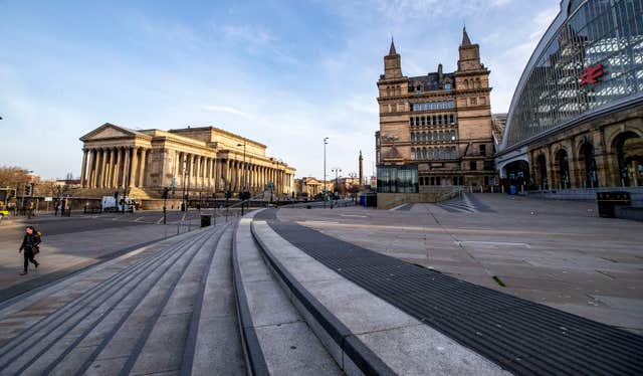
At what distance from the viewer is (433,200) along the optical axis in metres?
39.4

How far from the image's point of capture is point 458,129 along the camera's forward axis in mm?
55219

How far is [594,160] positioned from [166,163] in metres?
74.0

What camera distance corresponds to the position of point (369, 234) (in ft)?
31.8

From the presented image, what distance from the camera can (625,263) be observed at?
5223mm

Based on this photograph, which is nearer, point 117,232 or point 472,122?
point 117,232

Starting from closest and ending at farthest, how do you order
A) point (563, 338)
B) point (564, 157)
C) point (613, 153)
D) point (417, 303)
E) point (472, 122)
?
point (563, 338) → point (417, 303) → point (613, 153) → point (564, 157) → point (472, 122)

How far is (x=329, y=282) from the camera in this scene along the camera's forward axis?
366cm

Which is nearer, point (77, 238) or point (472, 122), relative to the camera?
point (77, 238)

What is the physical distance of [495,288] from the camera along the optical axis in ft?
12.0

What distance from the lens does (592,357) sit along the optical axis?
1.82 meters

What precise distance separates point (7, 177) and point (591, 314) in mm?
93618

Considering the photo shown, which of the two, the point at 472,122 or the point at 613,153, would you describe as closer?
the point at 613,153

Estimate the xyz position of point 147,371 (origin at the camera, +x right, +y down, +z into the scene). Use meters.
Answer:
(-1.63, 1.72, 2.34)

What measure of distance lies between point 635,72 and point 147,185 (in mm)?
81814

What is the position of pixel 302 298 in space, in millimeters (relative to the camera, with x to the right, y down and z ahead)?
(-226, 1339, 3045)

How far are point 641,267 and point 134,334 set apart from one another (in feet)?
29.0

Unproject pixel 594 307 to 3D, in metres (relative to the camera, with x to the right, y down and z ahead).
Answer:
(3.26, 1.42, 2.99)

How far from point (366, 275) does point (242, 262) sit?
285 cm

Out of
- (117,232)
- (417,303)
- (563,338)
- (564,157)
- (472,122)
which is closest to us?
(563,338)

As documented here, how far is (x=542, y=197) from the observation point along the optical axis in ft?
107

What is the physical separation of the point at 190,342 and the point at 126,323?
1.82m

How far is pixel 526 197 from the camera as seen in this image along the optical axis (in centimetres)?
3409
